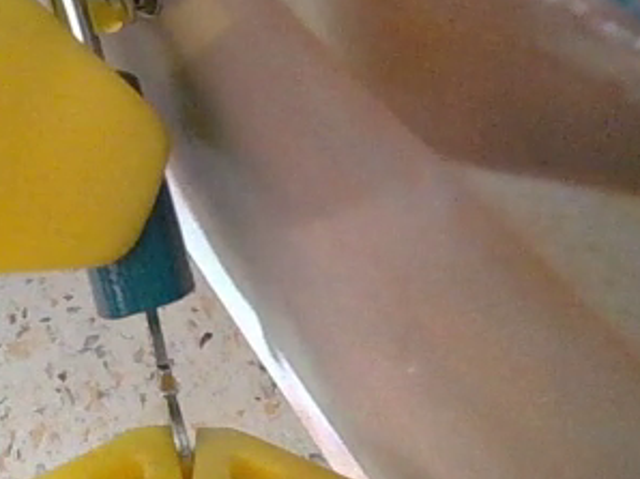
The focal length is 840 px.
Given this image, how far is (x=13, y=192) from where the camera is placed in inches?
2.81

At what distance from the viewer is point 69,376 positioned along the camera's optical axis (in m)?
0.180

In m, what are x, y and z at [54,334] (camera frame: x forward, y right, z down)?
(0.184, -0.059, 0.021)

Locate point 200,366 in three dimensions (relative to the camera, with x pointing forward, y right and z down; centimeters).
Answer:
(17.6, -2.5, 2.6)

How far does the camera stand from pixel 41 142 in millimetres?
72

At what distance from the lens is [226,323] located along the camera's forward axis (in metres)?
0.179

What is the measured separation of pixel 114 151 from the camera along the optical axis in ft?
0.266

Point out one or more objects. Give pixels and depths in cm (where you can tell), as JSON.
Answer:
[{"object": "padlock", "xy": [142, 265], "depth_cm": 9.1}, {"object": "key", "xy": [168, 379]}]

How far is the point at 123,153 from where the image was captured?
0.269 ft

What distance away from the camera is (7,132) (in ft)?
0.227

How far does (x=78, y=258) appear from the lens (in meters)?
0.081
